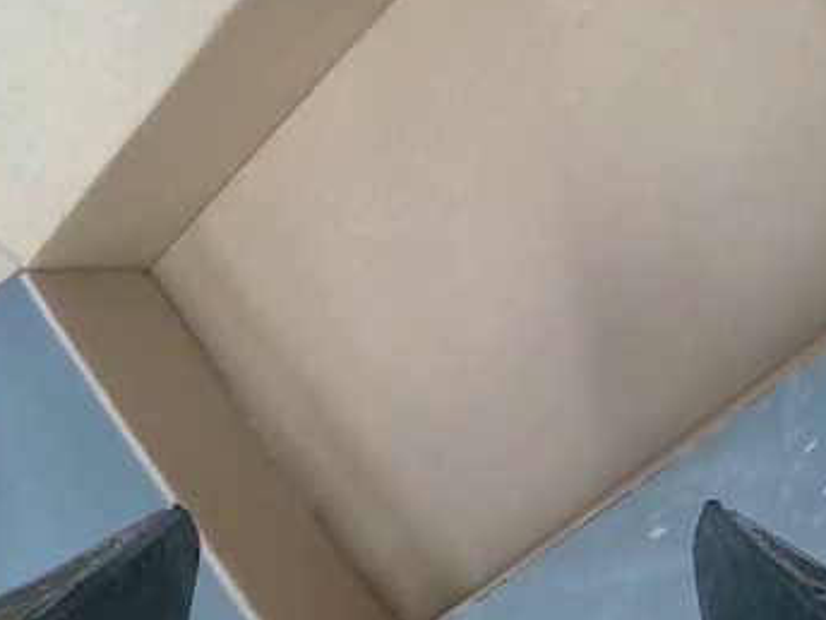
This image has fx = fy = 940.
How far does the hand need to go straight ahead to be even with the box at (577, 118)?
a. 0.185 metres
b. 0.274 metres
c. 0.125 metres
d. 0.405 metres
a. 0.185 metres
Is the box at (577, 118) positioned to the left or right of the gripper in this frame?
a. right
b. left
a. right
